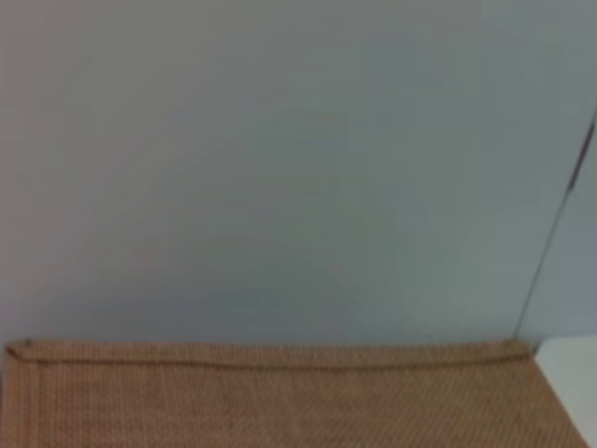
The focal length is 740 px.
> how far away is the surface at (135, 211) from the camera in this shot
In cm, please.
32.7 centimetres
> Let me check the distance from the surface at (558, 404) to the surface at (29, 211). In cm, please.
25.9 centimetres
> I need to know: is the surface at (51, 128) nearer the camera than the surface at (579, 305) is?
Yes
